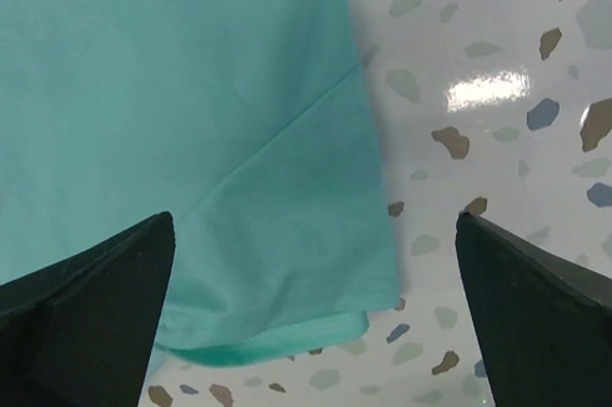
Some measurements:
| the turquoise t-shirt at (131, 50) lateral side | Left. |
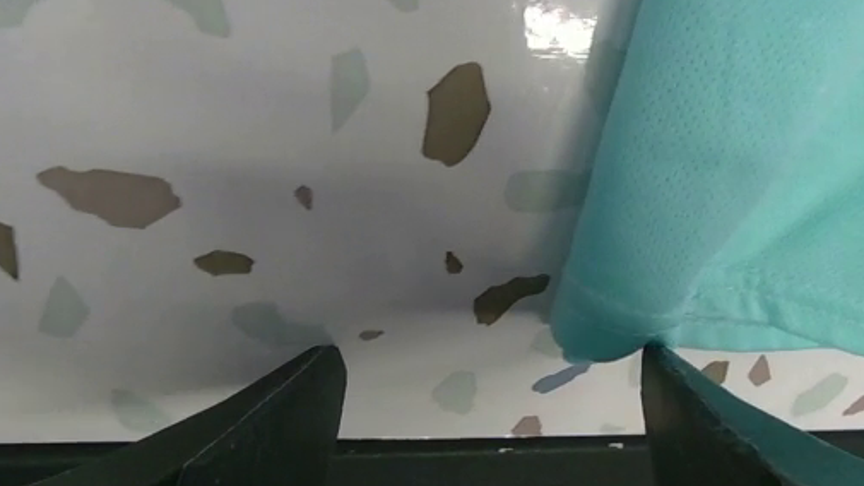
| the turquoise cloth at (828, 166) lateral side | Right. |
